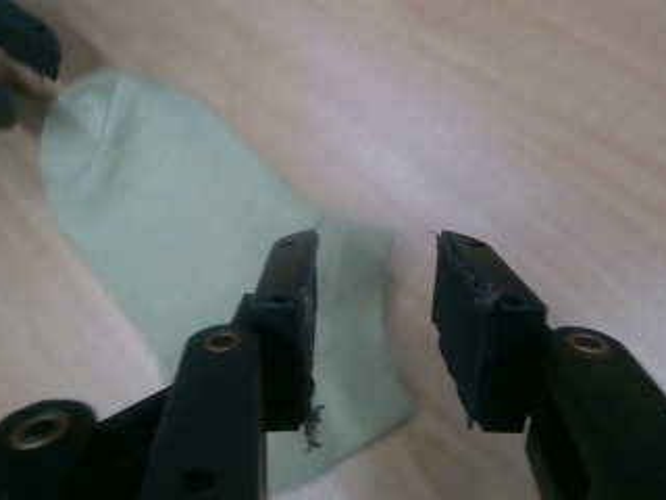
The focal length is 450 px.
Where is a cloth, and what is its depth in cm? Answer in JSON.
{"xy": [175, 207], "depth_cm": 18.2}
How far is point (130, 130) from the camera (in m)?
0.20
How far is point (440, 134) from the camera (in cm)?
17.9
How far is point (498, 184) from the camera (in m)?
0.17
